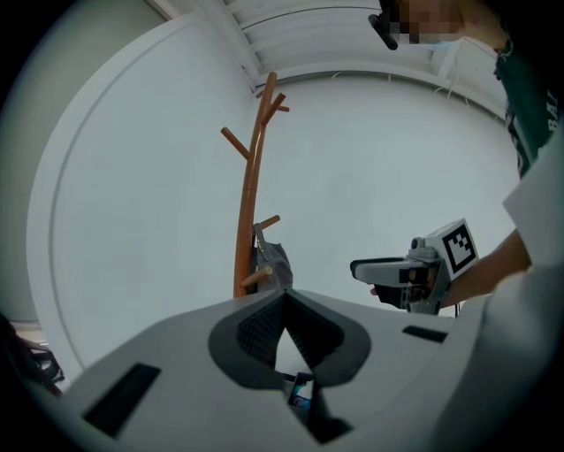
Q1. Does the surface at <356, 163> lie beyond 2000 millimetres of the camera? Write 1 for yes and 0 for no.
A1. 0

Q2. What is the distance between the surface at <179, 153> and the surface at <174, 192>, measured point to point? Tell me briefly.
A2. It's about 200 millimetres.

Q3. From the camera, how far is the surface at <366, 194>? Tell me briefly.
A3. 699 millimetres from the camera.

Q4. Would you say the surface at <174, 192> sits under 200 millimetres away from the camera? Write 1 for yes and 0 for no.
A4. 0

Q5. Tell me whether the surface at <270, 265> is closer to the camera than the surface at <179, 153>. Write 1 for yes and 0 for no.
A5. 1

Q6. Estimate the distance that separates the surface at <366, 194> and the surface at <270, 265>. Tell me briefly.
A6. Best guess: 730 millimetres.

